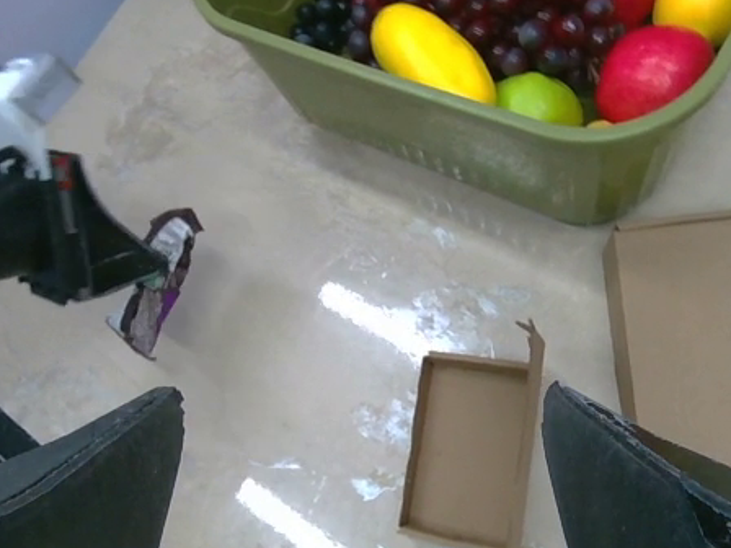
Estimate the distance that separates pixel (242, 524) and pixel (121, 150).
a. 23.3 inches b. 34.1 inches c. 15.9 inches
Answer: c
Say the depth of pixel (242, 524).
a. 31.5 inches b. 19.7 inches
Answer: b
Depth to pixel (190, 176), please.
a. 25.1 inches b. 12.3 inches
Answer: a
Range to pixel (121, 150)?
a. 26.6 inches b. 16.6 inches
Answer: a
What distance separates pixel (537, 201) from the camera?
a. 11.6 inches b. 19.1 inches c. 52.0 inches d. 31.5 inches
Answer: b
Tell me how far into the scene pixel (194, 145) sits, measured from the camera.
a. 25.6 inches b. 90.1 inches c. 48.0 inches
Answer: a
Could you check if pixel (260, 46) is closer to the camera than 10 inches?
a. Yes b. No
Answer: b
